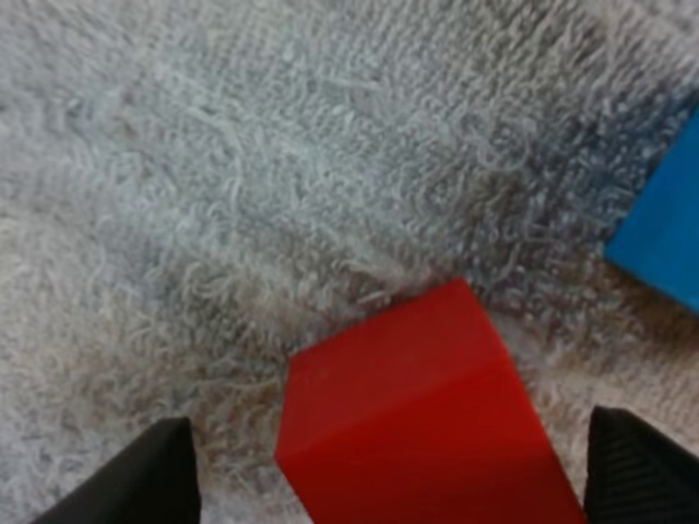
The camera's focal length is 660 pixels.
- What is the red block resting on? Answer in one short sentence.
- The red block is resting on a fuzzy grey fabric.
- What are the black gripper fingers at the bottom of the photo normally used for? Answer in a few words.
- Grasping and holding objects
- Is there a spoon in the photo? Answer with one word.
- No
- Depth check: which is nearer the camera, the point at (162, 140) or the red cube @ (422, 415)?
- the red cube @ (422, 415)
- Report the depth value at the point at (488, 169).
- 0.128 m
